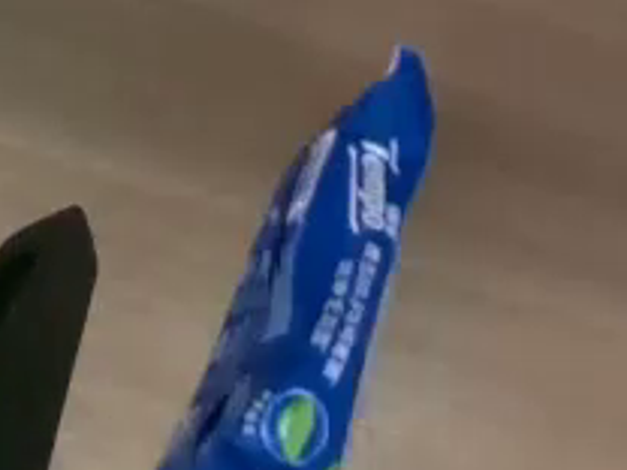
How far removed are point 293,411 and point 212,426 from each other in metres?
0.05

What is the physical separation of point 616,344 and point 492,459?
90 millimetres

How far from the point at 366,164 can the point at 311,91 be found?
14.4 cm

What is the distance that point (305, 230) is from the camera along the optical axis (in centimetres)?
36.8

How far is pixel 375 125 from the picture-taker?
379 mm

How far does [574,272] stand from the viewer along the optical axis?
48.9 centimetres

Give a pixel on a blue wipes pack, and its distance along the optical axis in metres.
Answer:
[305,311], 0.351 metres

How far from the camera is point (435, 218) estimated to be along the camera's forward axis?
0.49 metres

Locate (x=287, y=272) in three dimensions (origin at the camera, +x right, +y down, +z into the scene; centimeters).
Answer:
(-0.8, 1.5, 36.8)

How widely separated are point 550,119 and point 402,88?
16.7cm

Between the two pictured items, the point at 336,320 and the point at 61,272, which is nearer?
the point at 61,272

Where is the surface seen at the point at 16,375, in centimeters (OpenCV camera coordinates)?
(-2.9, 1.4, 10.0)

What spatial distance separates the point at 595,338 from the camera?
1.559ft

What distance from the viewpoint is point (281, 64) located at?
51.2cm

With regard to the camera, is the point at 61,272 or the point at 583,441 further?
the point at 583,441

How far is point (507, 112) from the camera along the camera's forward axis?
52.2 cm

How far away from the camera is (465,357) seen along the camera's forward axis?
461mm

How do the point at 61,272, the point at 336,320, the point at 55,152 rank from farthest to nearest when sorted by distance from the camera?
the point at 55,152, the point at 336,320, the point at 61,272
